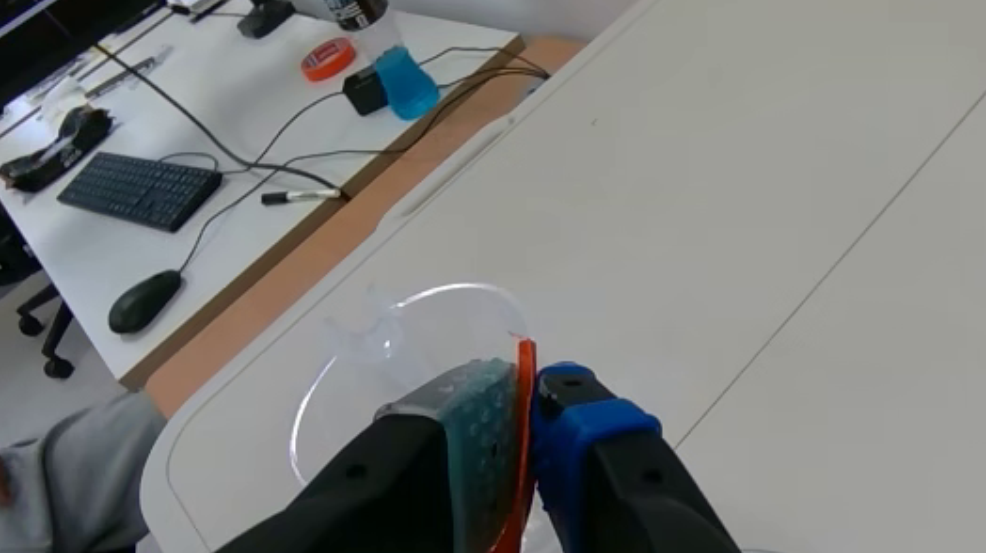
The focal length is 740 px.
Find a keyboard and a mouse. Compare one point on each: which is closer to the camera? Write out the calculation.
Keyboard: pixel (142, 190), depth ≈ 114.7 cm
Mouse: pixel (142, 303), depth ≈ 92.2 cm
Depths: 92.2 < 114.7
Answer: mouse
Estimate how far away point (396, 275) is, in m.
0.439
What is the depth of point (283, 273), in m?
0.905
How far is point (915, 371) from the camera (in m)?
0.290
